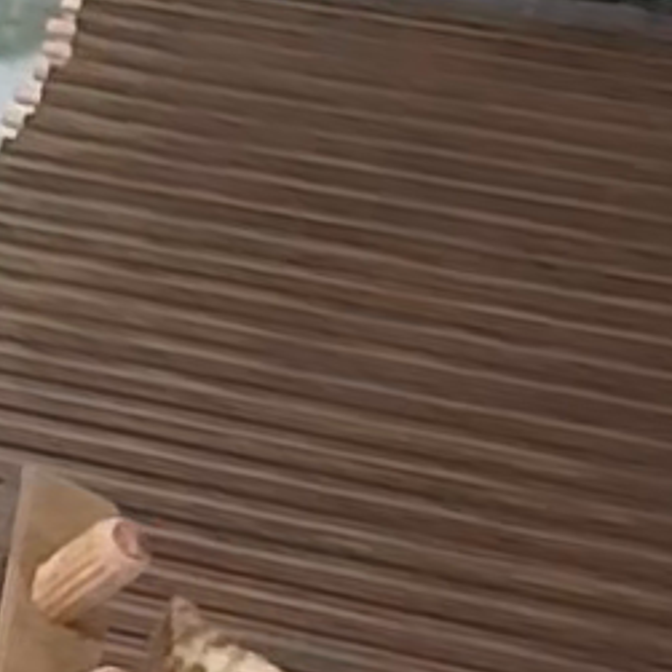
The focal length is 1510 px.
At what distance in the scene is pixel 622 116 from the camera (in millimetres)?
666

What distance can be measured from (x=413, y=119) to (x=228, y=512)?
20.8 cm

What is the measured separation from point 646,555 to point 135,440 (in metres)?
0.185

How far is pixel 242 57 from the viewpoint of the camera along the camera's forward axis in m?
0.662

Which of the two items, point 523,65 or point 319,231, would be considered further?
point 523,65

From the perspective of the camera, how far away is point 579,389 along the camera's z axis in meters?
0.584

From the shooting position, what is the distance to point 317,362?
581 mm

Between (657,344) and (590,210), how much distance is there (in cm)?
7.0

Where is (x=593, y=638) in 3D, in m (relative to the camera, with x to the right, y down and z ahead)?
(0.086, 0.101, 0.525)

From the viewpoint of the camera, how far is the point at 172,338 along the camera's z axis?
1.902ft

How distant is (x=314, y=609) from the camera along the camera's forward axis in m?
0.526

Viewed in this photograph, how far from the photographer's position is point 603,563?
0.540 m

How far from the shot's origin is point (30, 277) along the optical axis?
594 millimetres

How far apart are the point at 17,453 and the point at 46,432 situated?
0.045 ft

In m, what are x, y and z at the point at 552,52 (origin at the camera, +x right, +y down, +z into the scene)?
(0.097, -0.128, 0.687)

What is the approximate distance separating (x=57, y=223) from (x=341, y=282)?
11.8 cm

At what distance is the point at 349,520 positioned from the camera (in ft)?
1.792

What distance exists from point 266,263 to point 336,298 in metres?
0.031

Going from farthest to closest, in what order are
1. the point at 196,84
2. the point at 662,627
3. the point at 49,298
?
the point at 196,84 > the point at 49,298 > the point at 662,627

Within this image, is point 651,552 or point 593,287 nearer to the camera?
point 651,552

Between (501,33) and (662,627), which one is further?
(501,33)

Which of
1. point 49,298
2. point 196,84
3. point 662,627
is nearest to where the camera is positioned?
point 662,627

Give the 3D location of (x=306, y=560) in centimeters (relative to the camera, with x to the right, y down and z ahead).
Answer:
(-1.1, 7.8, 53.6)
